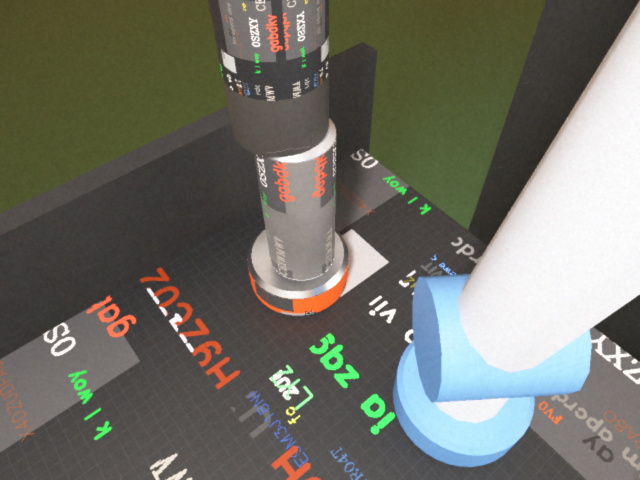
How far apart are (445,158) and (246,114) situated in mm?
1407

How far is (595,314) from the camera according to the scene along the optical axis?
0.617 ft

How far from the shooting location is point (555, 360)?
26.1cm

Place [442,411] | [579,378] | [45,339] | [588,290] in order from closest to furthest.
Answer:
[588,290] < [579,378] < [442,411] < [45,339]

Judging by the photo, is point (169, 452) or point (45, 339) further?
point (45, 339)

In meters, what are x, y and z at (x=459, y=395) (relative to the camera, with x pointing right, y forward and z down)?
(0.074, 0.271, 0.083)

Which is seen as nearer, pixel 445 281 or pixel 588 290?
pixel 588 290

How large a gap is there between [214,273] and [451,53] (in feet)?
5.905

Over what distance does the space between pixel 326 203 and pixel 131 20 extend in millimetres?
2187

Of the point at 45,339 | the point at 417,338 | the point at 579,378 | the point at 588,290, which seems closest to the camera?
the point at 588,290

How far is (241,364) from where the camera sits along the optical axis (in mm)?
398

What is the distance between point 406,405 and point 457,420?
0.034m

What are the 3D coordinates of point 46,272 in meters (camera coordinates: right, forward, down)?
(-0.205, 0.380, 0.024)

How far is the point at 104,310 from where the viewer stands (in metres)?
0.430

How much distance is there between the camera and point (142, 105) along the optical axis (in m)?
1.793

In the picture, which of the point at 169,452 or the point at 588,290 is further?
the point at 169,452

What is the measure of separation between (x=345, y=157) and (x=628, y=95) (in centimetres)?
42.9

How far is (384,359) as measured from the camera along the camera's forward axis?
399 millimetres

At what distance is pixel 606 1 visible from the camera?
0.595m

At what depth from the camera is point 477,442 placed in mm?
325

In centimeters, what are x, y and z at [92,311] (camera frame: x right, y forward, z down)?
(-19.3, 42.9, 6.1)

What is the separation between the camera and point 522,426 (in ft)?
1.088

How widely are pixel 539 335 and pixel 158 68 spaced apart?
6.519 ft
